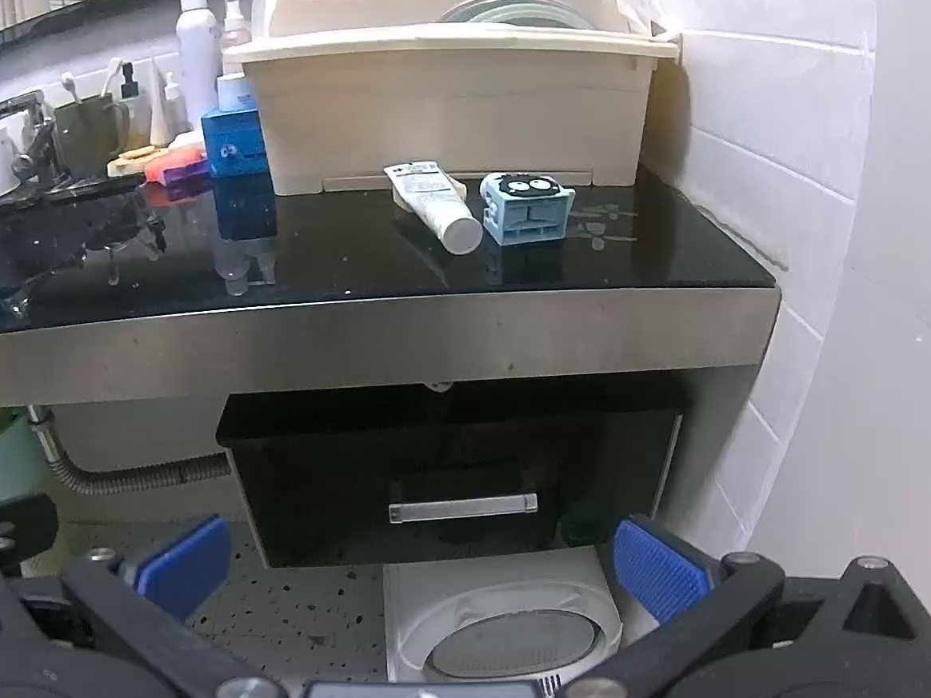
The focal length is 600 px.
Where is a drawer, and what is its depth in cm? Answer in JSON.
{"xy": [349, 476], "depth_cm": 60.7}
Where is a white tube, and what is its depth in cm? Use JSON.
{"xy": [421, 183], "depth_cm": 54.9}
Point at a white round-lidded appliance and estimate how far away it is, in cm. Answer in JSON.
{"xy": [518, 616], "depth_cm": 81.7}
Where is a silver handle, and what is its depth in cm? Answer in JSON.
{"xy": [492, 504], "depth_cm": 60.9}
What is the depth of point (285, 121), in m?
0.585
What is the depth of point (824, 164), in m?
0.352
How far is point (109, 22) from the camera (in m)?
0.759
